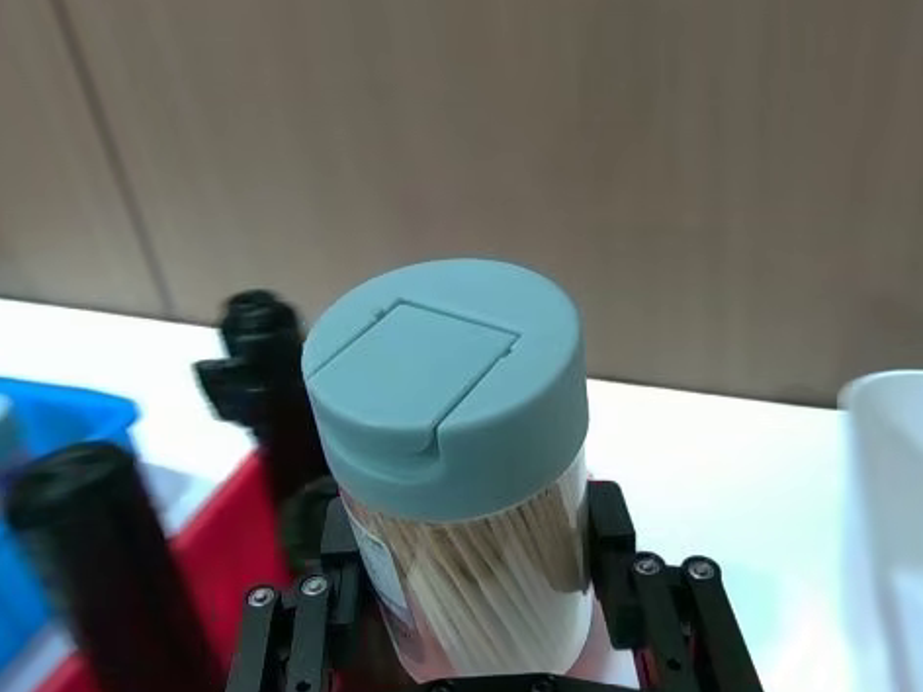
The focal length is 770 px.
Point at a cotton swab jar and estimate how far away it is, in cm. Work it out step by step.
Location: (446, 380)
Edges: (335, 475), (583, 461)
Apparent size = sqrt((583 - 335)^2 + (475 - 461)^2) = 248 px
Real size: about 4.0 cm
Depth = focal length * real size / apparent size = 770 * 4.0 / 248 = 12.4 cm
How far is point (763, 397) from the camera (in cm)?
49.1
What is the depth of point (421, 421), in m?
0.109
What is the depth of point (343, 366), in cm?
12.2
